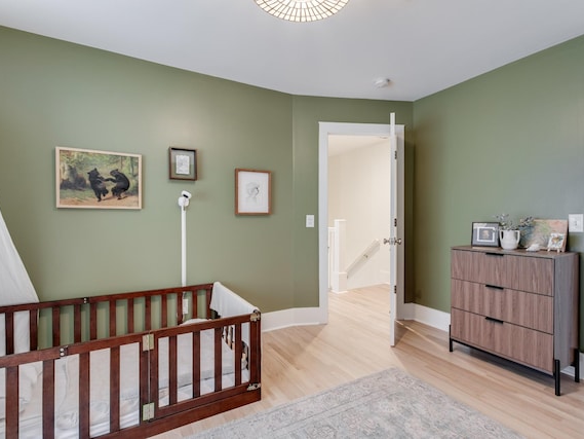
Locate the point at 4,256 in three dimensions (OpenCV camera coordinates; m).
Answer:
(-1.75, 0.23, 2.04)

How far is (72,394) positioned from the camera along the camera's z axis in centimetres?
179

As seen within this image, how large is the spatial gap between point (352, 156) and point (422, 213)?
298 centimetres

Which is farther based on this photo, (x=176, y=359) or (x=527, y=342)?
(x=527, y=342)

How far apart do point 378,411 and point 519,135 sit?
2406 millimetres

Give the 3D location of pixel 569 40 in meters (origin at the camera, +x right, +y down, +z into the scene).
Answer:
(2.03, -1.30, 2.26)

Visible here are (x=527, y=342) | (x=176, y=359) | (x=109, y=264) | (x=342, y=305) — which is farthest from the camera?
(x=342, y=305)

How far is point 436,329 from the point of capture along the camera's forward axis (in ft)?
10.6

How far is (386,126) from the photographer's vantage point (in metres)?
3.45

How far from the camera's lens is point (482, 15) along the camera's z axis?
1975mm

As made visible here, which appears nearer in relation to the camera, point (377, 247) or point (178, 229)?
point (178, 229)

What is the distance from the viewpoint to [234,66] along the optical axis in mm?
2736

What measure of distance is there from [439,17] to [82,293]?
3.12 metres

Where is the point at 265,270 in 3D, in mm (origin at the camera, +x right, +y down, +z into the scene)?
(-260, 514, 3236)

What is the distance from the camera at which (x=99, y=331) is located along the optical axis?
2.48 meters

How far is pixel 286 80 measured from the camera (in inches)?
118

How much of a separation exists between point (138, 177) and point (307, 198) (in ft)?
5.24

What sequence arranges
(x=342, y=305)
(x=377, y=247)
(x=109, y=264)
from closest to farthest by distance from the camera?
(x=109, y=264) < (x=342, y=305) < (x=377, y=247)

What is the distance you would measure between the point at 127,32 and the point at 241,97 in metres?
1.06

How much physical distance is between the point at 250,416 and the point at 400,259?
229 centimetres

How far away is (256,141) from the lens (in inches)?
125

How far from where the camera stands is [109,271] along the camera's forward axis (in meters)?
2.54

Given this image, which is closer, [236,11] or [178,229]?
[236,11]
